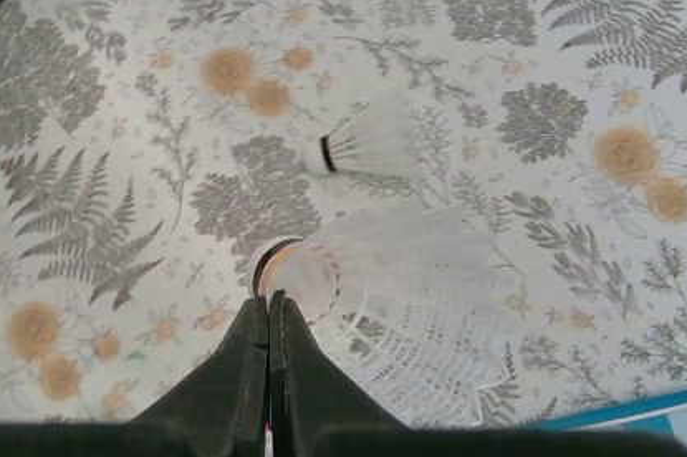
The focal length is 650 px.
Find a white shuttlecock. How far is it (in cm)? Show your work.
Location: (396, 288)
Opposite edges: (326, 225), (501, 381)
Span in the image = sqrt((501 - 326)^2 + (381 - 225)^2) = 234 px
True span: about 15.2 cm
Distance = focal length * true span / span in the image = 650 * 15.2 / 234 = 42.2 cm
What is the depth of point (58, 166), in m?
0.494
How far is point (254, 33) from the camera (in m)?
0.501
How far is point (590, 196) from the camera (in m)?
0.432
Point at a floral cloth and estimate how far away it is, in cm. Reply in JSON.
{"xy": [57, 189], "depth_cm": 48.9}
